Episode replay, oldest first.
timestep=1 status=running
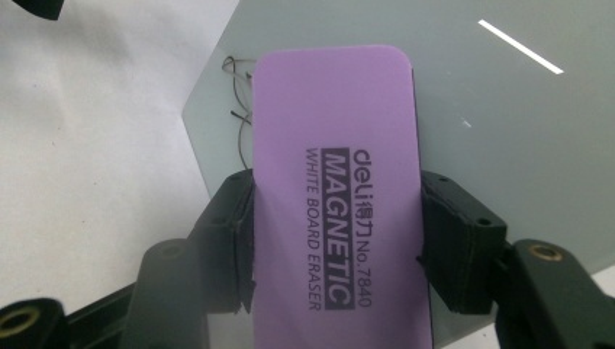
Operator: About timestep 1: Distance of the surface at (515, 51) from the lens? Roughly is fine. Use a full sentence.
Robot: The surface at (515, 51) is at a depth of 0.10m.
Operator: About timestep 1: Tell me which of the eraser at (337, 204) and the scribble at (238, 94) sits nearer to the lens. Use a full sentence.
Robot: In the comparison between the eraser at (337, 204) and the scribble at (238, 94), the closer to the camera is the eraser.
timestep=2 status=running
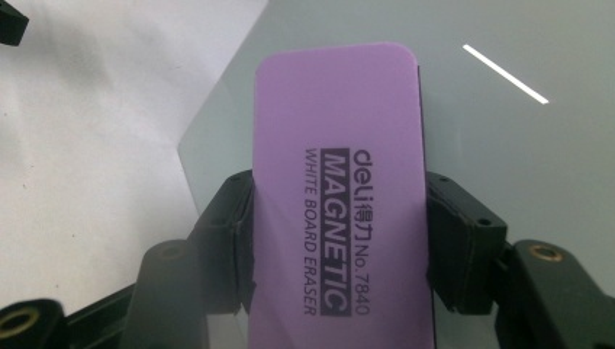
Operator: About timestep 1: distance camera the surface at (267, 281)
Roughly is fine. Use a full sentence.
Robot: The estimated depth of the surface at (267, 281) from the camera is 0.09m.
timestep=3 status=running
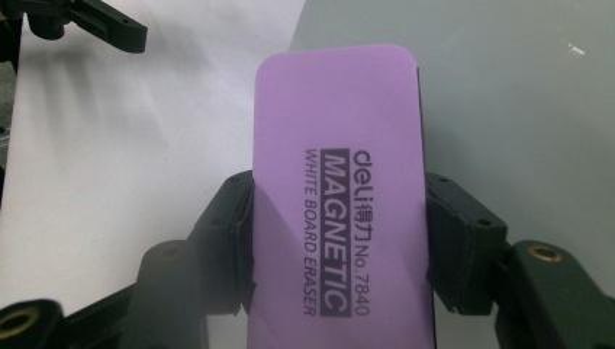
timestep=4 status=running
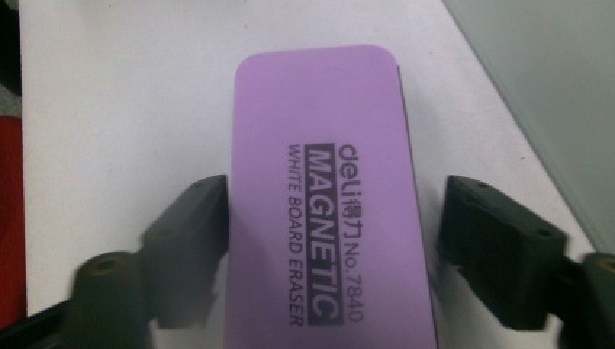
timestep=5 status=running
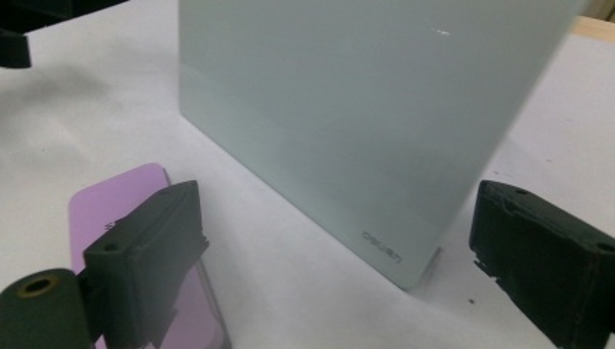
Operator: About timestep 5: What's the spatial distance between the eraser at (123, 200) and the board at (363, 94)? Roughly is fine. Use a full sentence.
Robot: The real-world distance between the eraser at (123, 200) and the board at (363, 94) is approximately 0.13m.
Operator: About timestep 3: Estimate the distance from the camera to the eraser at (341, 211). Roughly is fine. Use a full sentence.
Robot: The scene depth at the eraser at (341, 211) is 0.08m.
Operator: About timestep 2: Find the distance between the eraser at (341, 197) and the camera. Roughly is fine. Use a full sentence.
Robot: Seen from the camera, the eraser at (341, 197) lies at a depth of 0.08m.
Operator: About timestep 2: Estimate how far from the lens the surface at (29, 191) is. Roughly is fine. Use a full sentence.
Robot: By my estimate, the surface at (29, 191) is 0.17m from the camera.
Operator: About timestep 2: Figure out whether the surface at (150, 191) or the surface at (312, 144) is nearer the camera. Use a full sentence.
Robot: When the surface at (312, 144) and the surface at (150, 191) are compared by distance to the camera, the closer is the surface at (312, 144).
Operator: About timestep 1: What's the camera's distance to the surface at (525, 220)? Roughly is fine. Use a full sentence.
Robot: The surface at (525, 220) appears at a camera distance of 0.10m.
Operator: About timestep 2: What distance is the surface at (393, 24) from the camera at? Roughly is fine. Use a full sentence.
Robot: Looking through the camera, the surface at (393, 24) is about 0.13m away.
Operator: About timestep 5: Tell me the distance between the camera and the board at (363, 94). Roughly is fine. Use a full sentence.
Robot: The distance between the lens and the board at (363, 94) is 0.13m.
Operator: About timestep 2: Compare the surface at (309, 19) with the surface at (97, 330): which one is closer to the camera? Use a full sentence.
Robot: Between the surface at (309, 19) and the surface at (97, 330), the lens is nearest to the surface at (97, 330).
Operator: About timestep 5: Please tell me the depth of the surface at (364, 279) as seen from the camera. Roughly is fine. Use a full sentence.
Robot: The surface at (364, 279) sits 0.16m from the camera.
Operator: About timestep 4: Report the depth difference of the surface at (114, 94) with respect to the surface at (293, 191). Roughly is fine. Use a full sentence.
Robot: With the surface at (293, 191) set to zero depth, the surface at (114, 94) sits at 0.06m.
